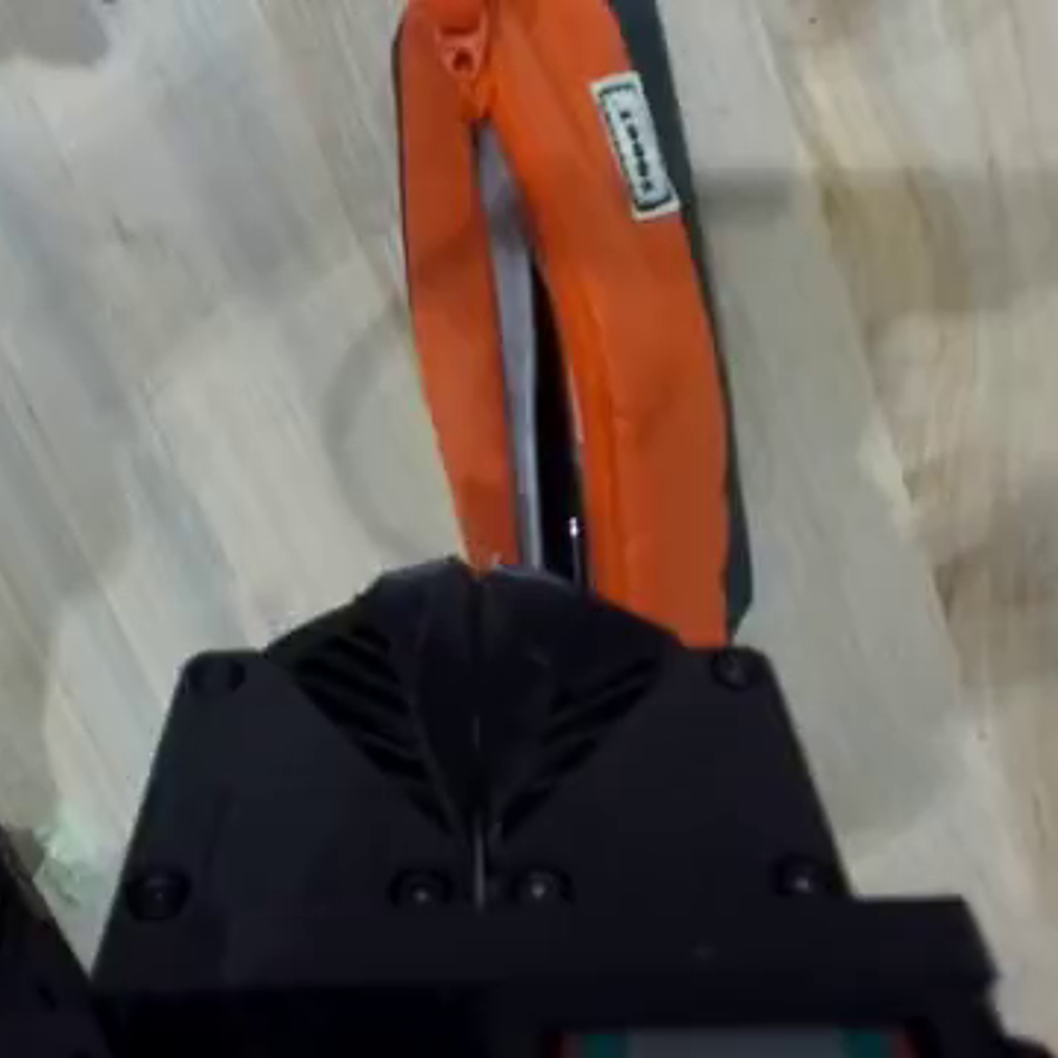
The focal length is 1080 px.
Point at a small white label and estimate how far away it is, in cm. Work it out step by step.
Location: (615, 89)
Edge pixels: (613, 78), (659, 215)
Size in pixels = √((659 − 613)² + (215 − 78)²) = 145 px
Actual size ≈ 3.7 cm
Depth = focal length × actual size / size in pixels = 1080 × 3.7 / 145 = 27.6 cm
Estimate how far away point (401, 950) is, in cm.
9.9
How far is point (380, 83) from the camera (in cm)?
32.8
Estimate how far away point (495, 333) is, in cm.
25.5
